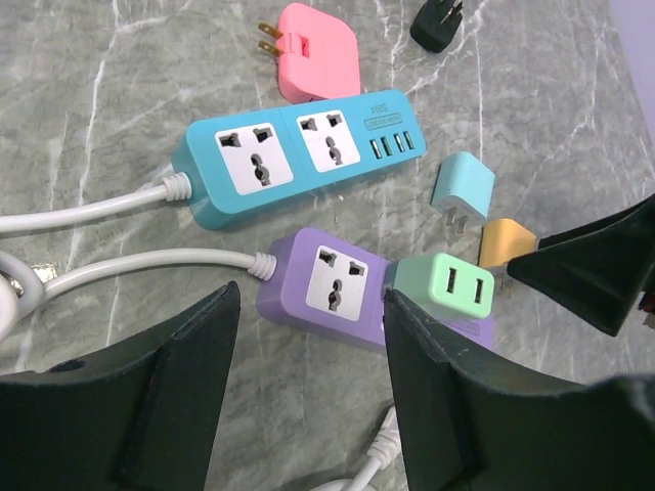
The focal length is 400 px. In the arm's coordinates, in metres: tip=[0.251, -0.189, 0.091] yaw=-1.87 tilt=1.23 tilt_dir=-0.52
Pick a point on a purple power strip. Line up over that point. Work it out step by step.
Purple power strip: pixel (282, 297)
Where the gripper would land: (236, 315)
Error right in the image ≈ 0.012 m
Error up in the image ≈ 0.007 m
Image right, in the arm's axes = (cos(yaw), sin(yaw)) = (cos(-1.87), sin(-1.87)) = (-0.295, -0.956)
Image up, in the arm's axes = (-sin(yaw), cos(yaw)) = (0.956, -0.295)
Move = error right × image right + error up × image up = 0.012 × (-0.295, -0.956) + 0.007 × (0.956, -0.295) = (0.003, -0.014) m
Goal = tip + move = (0.251, -0.189) + (0.003, -0.014) = (0.254, -0.203) m
Length of the move = √(0.003² + (-0.014)²) = 0.014 m
Lined up already (within 0.02 m)? 0.014 < 0.02, so yes
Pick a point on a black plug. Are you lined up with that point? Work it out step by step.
Black plug: pixel (437, 20)
Where the gripper would land: (236, 315)
Error right in the image ≈ 0.137 m
Error up in the image ≈ 0.246 m
Image right, in the arm's axes = (cos(yaw), sin(yaw)) = (cos(-1.87), sin(-1.87)) = (-0.295, -0.956)
Image up, in the arm's axes = (-sin(yaw), cos(yaw)) = (0.956, -0.295)
Move = error right × image right + error up × image up = 0.137 × (-0.295, -0.956) + 0.246 × (0.956, -0.295) = (0.195, -0.204) m
Goal = tip + move = (0.251, -0.189) + (0.195, -0.204) = (0.446, -0.393) m
Length of the move = √(0.195² + (-0.204)²) = 0.282 m
Lined up (within 0.02 m)? 0.282 ≥ 0.02, so no
